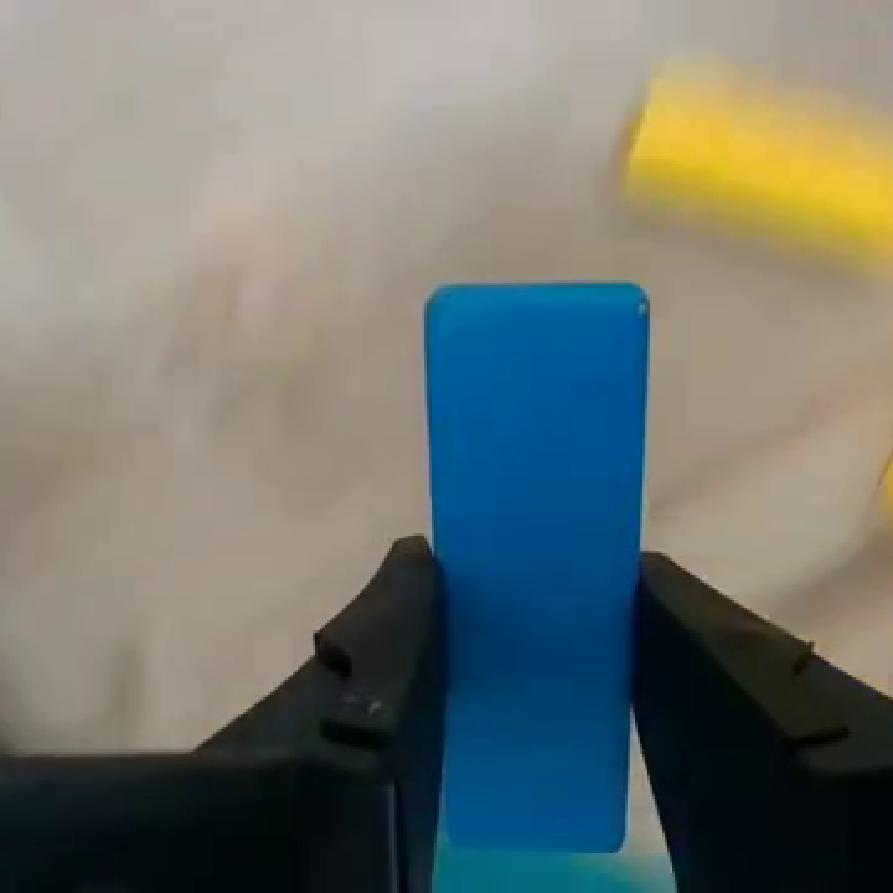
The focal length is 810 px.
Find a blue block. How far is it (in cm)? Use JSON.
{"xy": [537, 348], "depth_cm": 8.9}
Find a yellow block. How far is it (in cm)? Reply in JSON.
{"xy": [790, 164], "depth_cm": 19.6}
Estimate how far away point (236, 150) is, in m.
0.202
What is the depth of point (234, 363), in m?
0.220
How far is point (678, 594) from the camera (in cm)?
8.9
